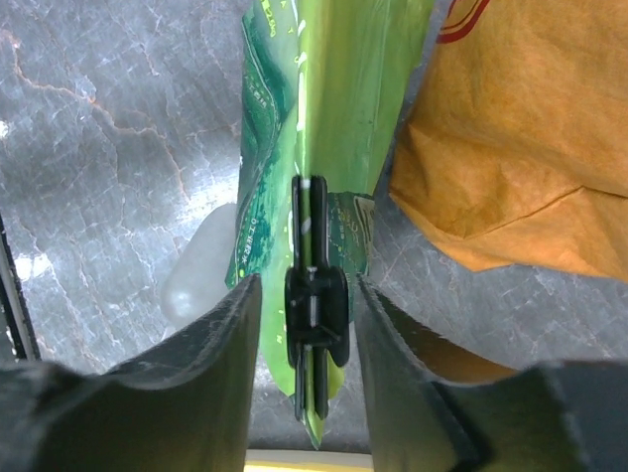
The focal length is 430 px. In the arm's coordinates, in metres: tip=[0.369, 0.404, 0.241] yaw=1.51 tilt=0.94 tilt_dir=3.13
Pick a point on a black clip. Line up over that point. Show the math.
Black clip: pixel (318, 313)
Going straight down, the gripper lands at: (309, 283)
Gap right in the image: about 0.004 m
Gap up in the image: about -0.011 m
Image right, in the arm's axes = (cos(yaw), sin(yaw)) = (cos(1.51), sin(1.51)) = (0.061, 0.998)
Image up, in the arm's axes = (-sin(yaw), cos(yaw)) = (-0.998, 0.061)
Move = gap right * image right + gap up * image up = 0.004 * (0.061, 0.998) + (-0.011) * (-0.998, 0.061) = (0.011, 0.003) m
Goal = tip + move = (0.369, 0.404) + (0.011, 0.003) = (0.380, 0.407) m
Length of the move = sqrt(0.011^2 + 0.003^2) = 0.011 m
Lined up already (within 0.02 m)? 0.011 < 0.02, so yes
